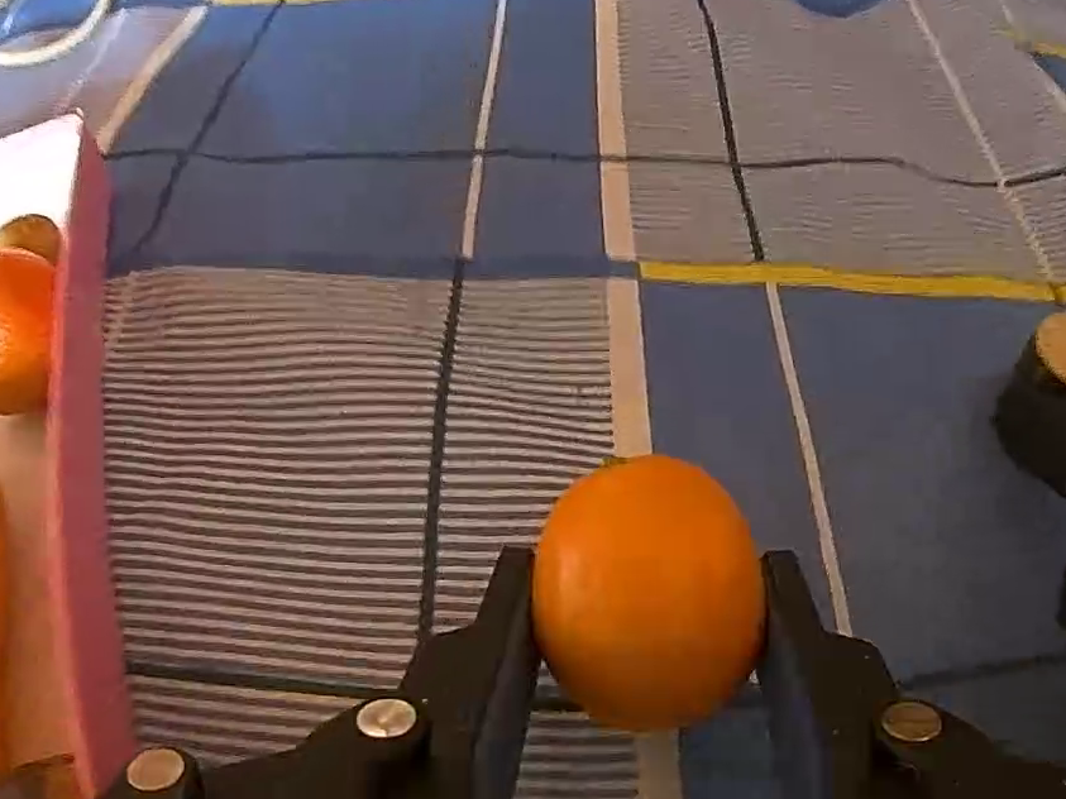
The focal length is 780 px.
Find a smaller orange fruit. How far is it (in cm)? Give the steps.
Pixel: (646, 583)
Edge pixels: (532, 600), (762, 585)
Size in pixels = sqrt((762 - 532)^2 + (600 - 585)^2) = 230 px
True size ≈ 3.2 cm
Depth = focal length * true size / size in pixels = 780 * 3.2 / 230 = 10.9 cm
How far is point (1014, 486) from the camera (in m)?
0.167
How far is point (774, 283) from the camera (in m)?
0.201
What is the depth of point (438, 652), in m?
0.090
